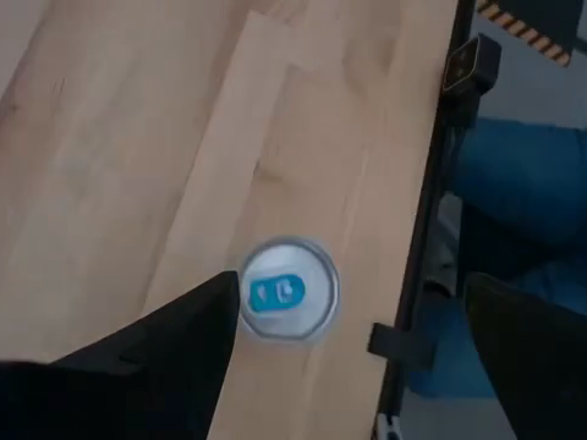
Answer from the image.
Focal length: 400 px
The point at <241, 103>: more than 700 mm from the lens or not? No.
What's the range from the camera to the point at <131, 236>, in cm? Close to 30 cm.
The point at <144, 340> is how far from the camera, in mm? Looks like 66 mm.
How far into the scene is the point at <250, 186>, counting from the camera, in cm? Roughly 33 cm.
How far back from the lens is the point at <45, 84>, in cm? The depth is 31 cm.
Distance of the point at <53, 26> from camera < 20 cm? No.
